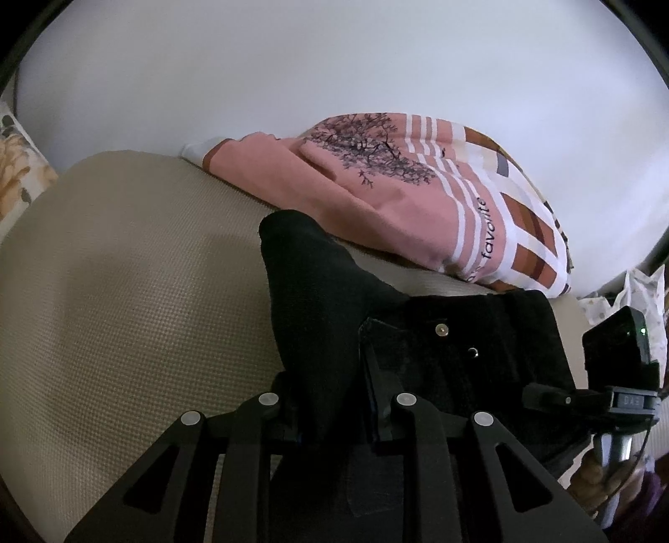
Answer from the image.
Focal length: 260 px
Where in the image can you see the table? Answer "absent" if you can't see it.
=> absent
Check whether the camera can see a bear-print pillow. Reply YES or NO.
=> NO.
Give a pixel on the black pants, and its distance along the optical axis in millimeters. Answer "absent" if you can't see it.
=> (318,293), 107 millimetres
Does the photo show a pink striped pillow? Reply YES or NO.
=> YES.
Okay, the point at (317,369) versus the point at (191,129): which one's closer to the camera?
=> The point at (317,369) is the nearer one.
